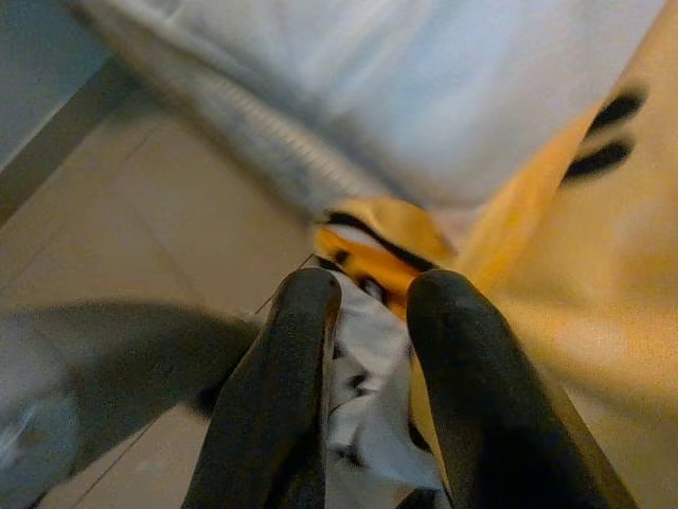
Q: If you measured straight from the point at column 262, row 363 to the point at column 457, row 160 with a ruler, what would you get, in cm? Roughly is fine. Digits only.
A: 10
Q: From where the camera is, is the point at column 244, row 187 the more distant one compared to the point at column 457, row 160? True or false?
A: True
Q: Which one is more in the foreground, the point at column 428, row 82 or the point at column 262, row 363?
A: point at column 262, row 363
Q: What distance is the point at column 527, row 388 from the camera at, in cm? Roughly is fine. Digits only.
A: 6
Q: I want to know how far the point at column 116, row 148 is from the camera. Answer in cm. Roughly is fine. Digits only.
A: 106
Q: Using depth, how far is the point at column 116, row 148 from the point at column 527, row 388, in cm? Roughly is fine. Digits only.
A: 118
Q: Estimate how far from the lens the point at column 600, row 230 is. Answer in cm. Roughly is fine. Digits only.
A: 11
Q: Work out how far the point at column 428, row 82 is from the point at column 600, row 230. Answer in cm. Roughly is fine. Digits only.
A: 7
